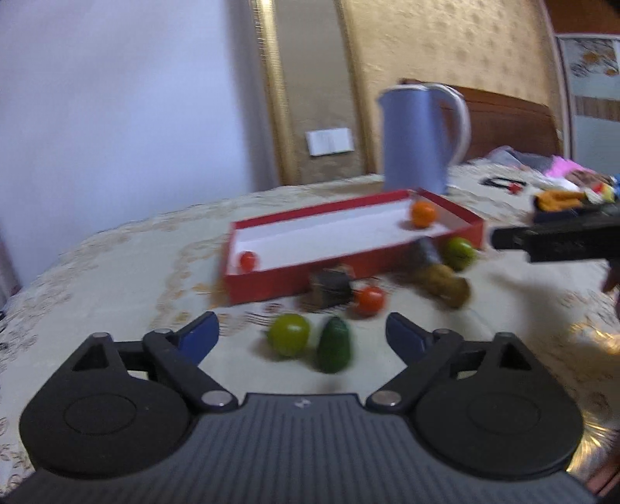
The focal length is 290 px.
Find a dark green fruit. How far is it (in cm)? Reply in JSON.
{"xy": [334, 351], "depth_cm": 18.7}
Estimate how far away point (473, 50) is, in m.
1.217
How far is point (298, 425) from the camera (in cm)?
5.2
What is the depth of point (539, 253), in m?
0.144
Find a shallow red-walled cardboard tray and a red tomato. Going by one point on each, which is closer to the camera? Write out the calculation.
Shallow red-walled cardboard tray: pixel (281, 278), depth ≈ 28.2 cm
Red tomato: pixel (371, 298), depth ≈ 23.8 cm
Depths: 23.8 < 28.2
Closer to the camera: red tomato
